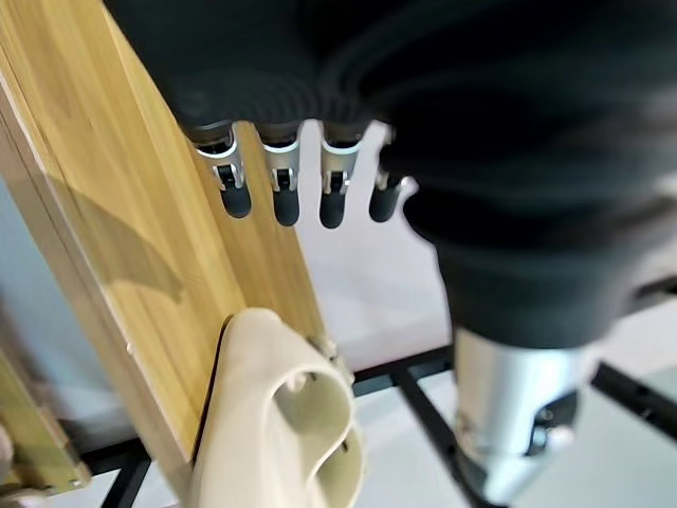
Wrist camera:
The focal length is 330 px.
The distance between the lens and pixel [292, 127] is 5 inches.
Pixel [211, 157] appears at a camera distance of 5 inches.
Pixel [634, 130] has a depth from the camera of 2 inches.
The distance between the lens and pixel [303, 103] is 3 inches.
From the camera's viewpoint, the farther of pixel [623, 237] and pixel [656, 24] is pixel [623, 237].
